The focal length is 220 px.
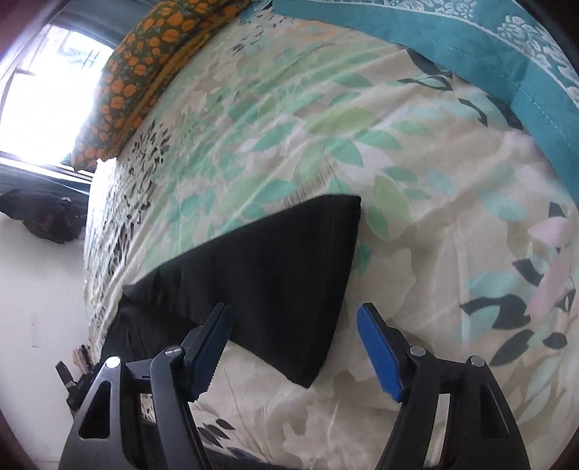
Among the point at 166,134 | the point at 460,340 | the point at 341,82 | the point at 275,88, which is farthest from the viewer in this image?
the point at 166,134

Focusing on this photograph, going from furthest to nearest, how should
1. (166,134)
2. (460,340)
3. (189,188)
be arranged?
1. (166,134)
2. (189,188)
3. (460,340)

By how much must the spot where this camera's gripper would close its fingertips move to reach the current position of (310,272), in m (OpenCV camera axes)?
(0.011, -0.020, 0.022)

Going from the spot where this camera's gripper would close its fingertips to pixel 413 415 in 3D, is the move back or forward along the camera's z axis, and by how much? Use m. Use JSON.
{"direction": "back", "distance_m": 0.089}

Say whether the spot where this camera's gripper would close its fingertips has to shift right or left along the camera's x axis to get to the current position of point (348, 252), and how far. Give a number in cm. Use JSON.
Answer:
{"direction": "right", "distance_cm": 3.5}

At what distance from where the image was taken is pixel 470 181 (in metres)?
0.10

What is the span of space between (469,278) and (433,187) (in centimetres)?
6.1

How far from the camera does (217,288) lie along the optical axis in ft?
0.63

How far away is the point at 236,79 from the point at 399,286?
1.222 ft

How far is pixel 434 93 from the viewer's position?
0.12m

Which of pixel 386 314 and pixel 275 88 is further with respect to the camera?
pixel 275 88

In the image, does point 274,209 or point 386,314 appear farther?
point 274,209

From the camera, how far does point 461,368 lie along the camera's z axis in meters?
0.06

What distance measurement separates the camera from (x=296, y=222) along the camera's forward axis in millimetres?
164

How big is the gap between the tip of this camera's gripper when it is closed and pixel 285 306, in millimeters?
29

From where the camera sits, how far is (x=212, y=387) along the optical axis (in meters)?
0.19

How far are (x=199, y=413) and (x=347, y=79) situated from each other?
1.333 ft

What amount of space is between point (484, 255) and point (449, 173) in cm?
5.7

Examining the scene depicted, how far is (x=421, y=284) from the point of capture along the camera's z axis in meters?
0.12

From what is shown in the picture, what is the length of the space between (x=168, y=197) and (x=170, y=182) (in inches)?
1.10

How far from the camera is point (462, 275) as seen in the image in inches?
3.97

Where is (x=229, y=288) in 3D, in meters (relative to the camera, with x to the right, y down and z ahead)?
(-0.055, 0.034, 0.185)

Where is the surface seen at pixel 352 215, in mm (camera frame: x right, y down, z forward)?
(40, -22, 143)

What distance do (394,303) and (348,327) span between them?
3.3 centimetres

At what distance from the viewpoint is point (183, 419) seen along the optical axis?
41mm

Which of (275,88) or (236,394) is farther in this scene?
(275,88)

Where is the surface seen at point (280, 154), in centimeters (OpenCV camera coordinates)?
(-1.1, -8.8, 19.5)
